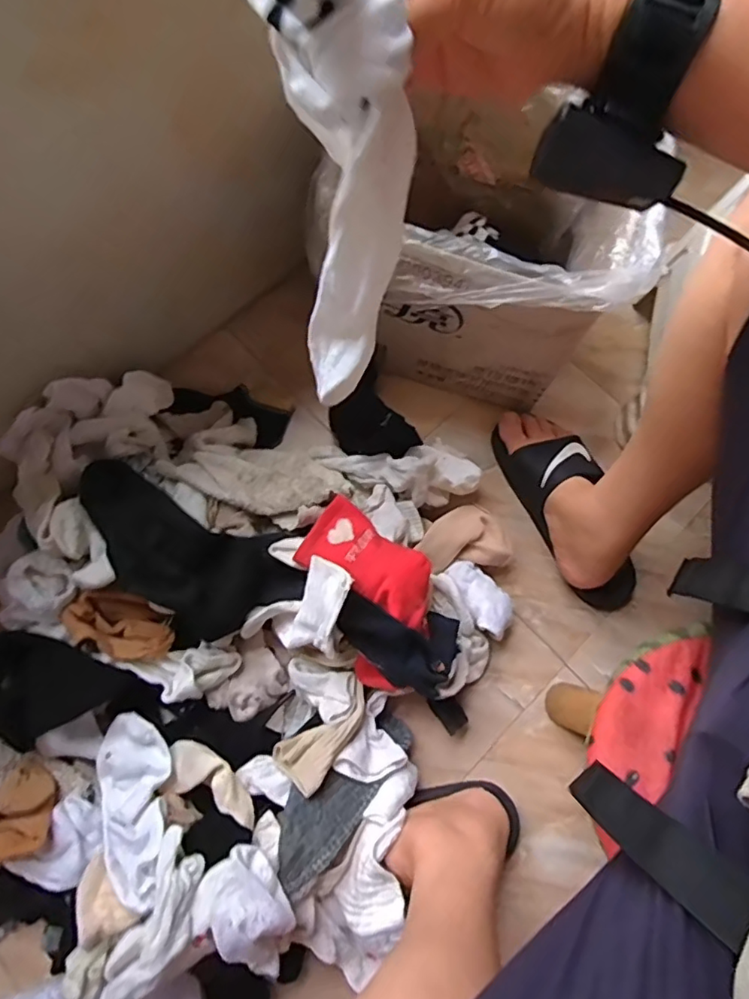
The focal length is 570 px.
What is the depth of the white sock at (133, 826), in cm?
51.2
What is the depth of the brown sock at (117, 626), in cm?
55.2
